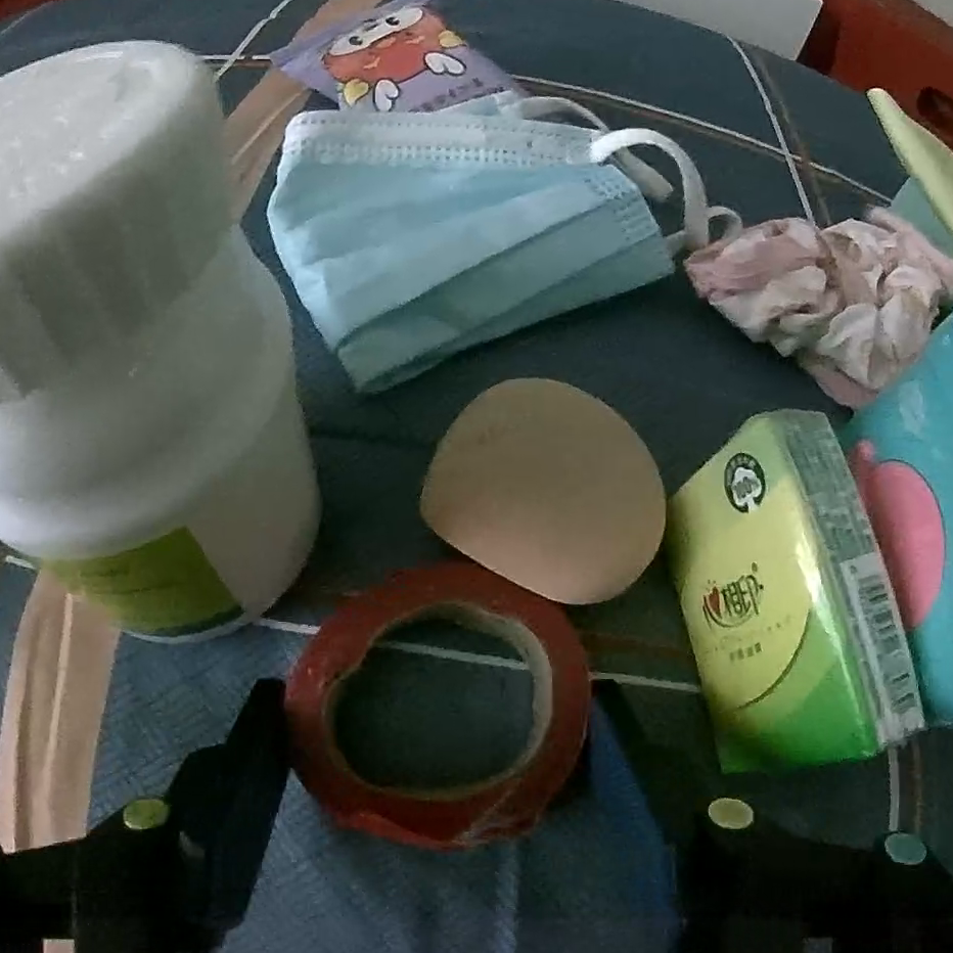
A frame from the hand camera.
From the camera's view, does putting your hand on the left side of the red tape roll at [498, 807] and pushing move the red tape roll at [498, 807] toward the white bottle at [50, 410]?
(A) yes
(B) no
(B) no
If the photo were rotated 360 degrees, which side would the white bottle at [50, 410] end up on, left or right?
(A) left
(B) right
(A) left
